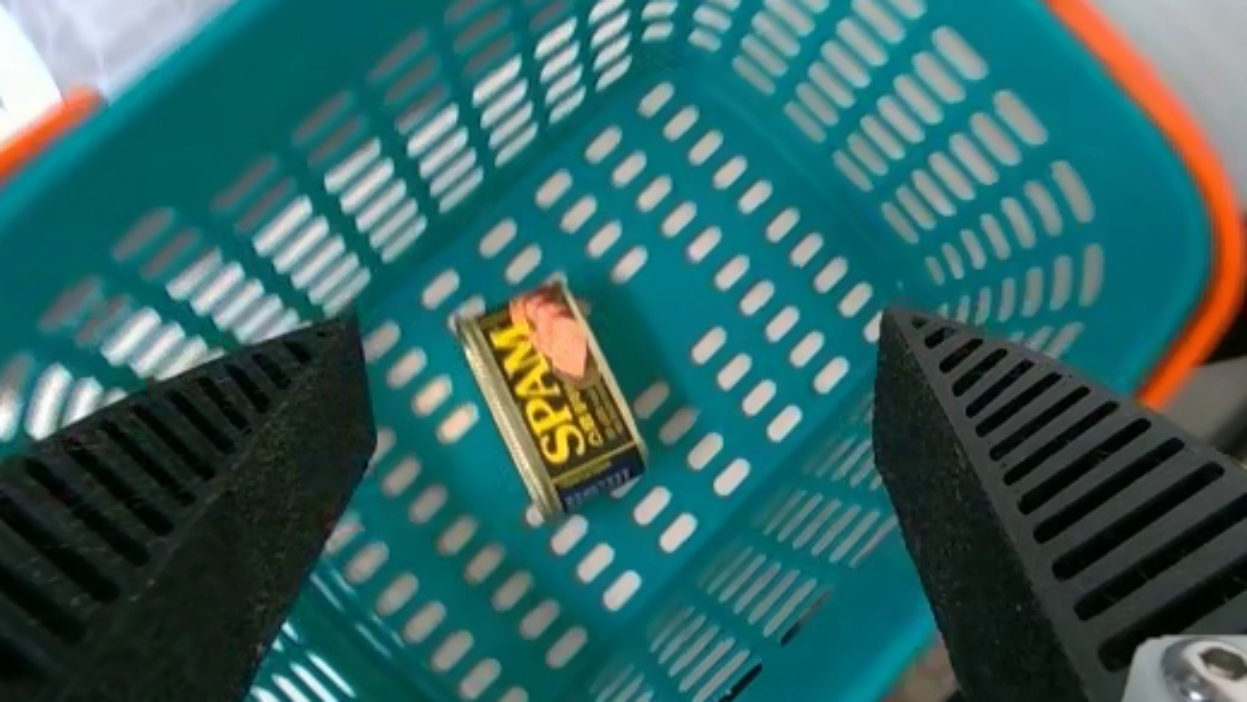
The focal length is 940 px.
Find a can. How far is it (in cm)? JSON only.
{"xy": [558, 409], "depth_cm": 39.5}
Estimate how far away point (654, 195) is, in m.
0.477
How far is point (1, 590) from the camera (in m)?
0.080
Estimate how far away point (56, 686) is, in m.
0.071
